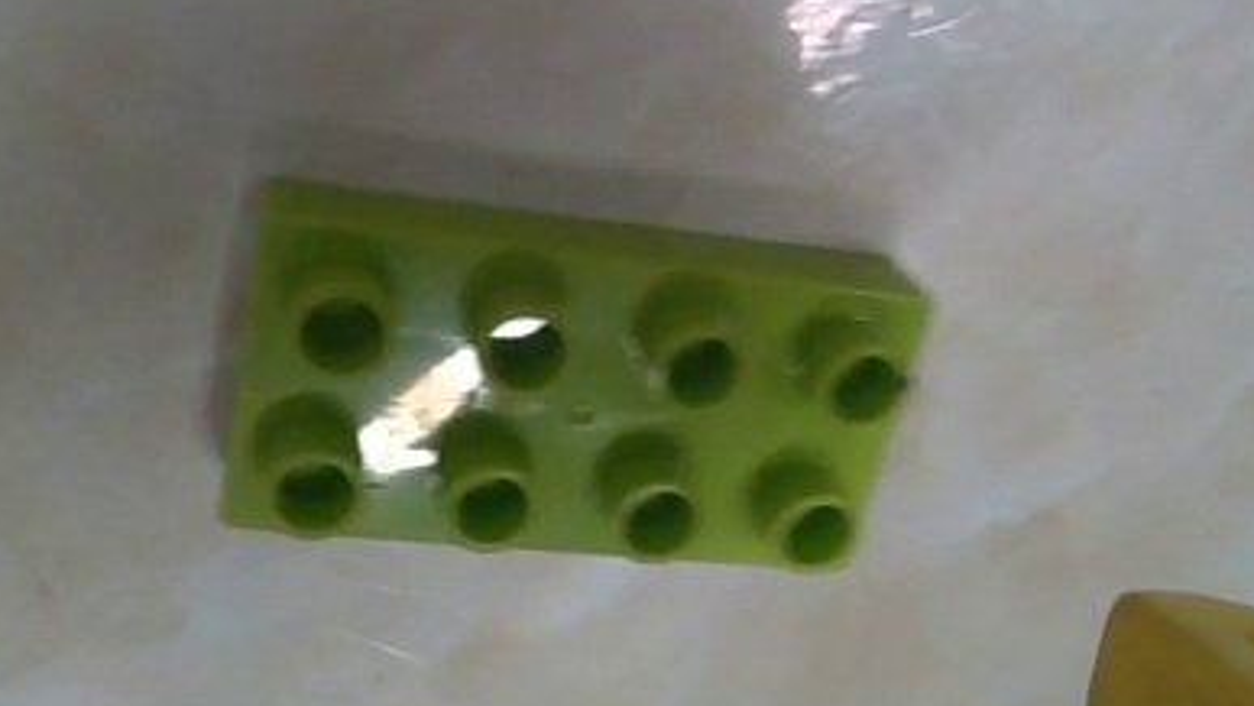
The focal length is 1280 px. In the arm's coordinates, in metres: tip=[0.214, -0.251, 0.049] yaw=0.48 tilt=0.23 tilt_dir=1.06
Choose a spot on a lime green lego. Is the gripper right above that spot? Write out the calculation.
Lime green lego: pixel (468, 374)
Spot straight below the gripper: (484, 480)
Gap right in the picture ≈ -0.002 m
Gap up in the picture ≈ 0.010 m
Picture right, in the arm's axes = (cos(yaw), sin(yaw)) = (cos(0.48), sin(0.48)) = (0.887, 0.462)
Picture up, in the arm's axes = (-sin(yaw), cos(yaw)) = (-0.462, 0.887)
Move = gap right · picture right + gap up · picture up = -0.002 · (0.887, 0.462) + 0.010 · (-0.462, 0.887) = (-0.006, 0.008) m
Target = tip + move = (0.214, -0.251) + (-0.006, 0.008) = (0.208, -0.243) m
Distance to move = √((-0.006)² + 0.008²) = 0.010 m
Lined up (within 0.02 m)? 0.010 < 0.02, so yes
